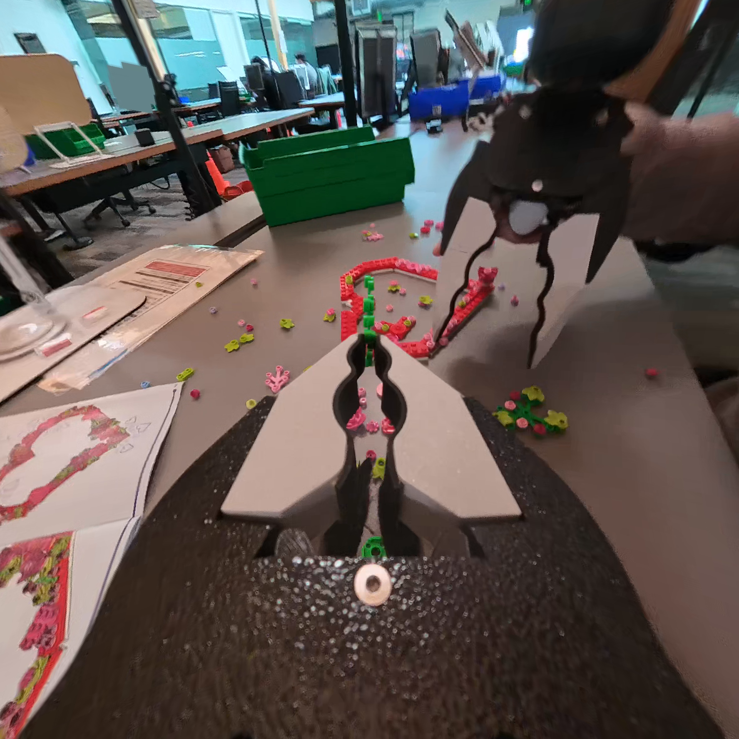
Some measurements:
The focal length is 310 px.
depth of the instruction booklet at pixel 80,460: 9.1 inches
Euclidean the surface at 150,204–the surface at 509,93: 153.4 inches
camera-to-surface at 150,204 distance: 143.4 inches
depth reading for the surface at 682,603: 5.8 inches
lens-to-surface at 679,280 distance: 65.0 inches
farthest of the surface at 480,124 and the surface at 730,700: the surface at 480,124
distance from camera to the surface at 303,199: 21.4 inches
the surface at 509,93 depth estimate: 65.3 inches
